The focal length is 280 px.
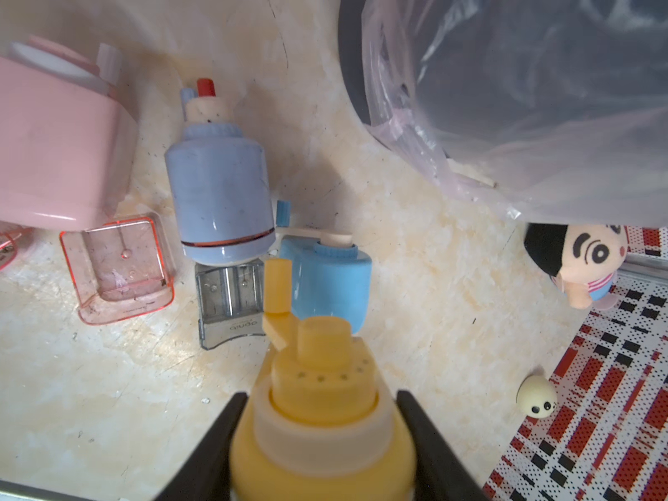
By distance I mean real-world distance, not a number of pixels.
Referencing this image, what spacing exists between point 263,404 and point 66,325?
0.724 ft

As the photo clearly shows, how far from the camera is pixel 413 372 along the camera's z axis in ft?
1.282

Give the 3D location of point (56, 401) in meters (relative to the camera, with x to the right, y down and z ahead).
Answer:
(-0.209, 0.106, 0.202)

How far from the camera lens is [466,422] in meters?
0.481

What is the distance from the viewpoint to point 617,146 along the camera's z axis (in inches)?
3.66

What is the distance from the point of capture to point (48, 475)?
0.686 feet

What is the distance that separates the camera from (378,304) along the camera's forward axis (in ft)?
1.098

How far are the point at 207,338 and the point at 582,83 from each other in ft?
0.793

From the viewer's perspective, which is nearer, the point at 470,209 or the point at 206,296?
the point at 206,296

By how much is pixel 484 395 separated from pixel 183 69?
0.584 meters

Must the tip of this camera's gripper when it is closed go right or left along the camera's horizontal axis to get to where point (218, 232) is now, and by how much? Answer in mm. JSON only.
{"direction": "left", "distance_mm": 58}

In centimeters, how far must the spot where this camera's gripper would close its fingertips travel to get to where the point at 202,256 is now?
10.1

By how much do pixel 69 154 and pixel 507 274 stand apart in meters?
0.510

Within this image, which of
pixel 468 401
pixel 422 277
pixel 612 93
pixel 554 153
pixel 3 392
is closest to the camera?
pixel 612 93

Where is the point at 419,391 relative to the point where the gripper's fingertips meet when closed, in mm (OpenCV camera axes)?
(124, 135, 308)

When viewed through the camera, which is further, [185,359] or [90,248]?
[185,359]

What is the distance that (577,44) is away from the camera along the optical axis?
76 millimetres

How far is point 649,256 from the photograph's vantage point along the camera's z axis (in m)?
0.655

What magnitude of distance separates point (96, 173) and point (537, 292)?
603 mm

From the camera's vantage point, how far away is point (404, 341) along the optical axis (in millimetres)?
369

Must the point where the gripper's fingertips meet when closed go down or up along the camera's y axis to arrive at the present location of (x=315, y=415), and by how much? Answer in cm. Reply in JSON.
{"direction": "up", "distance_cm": 1.6}

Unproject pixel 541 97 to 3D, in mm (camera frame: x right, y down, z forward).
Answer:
(61, -42, 86)

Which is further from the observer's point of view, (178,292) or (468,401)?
(468,401)

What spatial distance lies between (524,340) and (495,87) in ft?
1.805

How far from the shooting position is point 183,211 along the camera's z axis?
0.149 meters

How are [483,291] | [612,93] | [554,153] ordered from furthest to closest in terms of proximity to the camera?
[483,291], [554,153], [612,93]

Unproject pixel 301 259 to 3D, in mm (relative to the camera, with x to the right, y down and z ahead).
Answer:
(-25, 6, 209)
